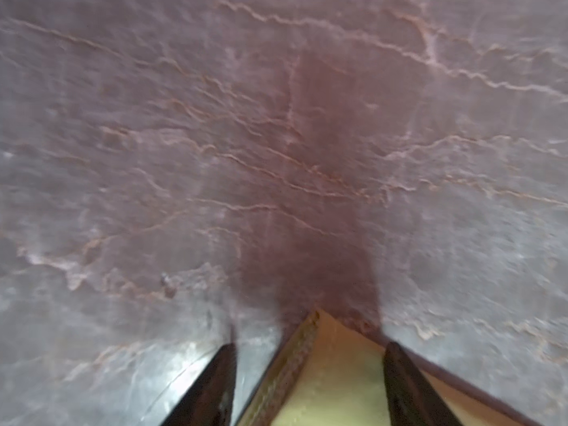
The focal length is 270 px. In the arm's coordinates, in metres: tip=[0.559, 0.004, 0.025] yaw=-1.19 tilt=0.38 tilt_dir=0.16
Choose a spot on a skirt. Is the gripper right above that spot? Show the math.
Skirt: pixel (336, 382)
Going straight down, the gripper lands at: (310, 355)
Gap right in the picture ~ 0.009 m
Gap up in the picture ~ -0.009 m
Picture right, in the arm's axes = (cos(yaw), sin(yaw)) = (cos(-1.19), sin(-1.19)) = (0.372, -0.928)
Picture up, in the arm's axes = (-sin(yaw), cos(yaw)) = (0.928, 0.372)
Move = gap right * picture right + gap up * picture up = 0.009 * (0.372, -0.928) + (-0.009) * (0.928, 0.372) = (-0.005, -0.012) m
Goal = tip + move = (0.559, 0.004) + (-0.005, -0.012) = (0.554, -0.008) m
Length of the move = sqrt((-0.005)**2 + (-0.012)**2) = 0.013 m
Lined up (within 0.02 m)? 0.013 < 0.02, so yes
